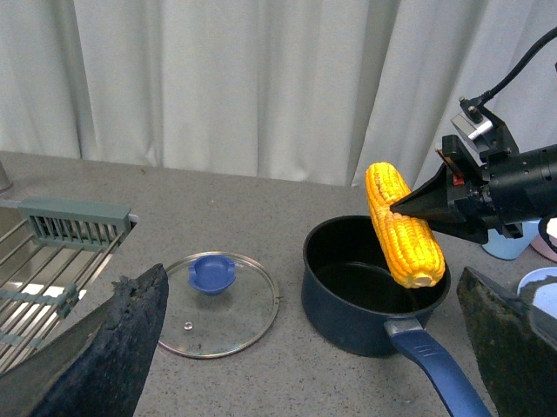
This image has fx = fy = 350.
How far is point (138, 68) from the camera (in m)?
0.645
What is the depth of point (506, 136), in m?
0.277
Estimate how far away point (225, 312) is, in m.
0.436
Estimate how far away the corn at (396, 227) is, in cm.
32.7
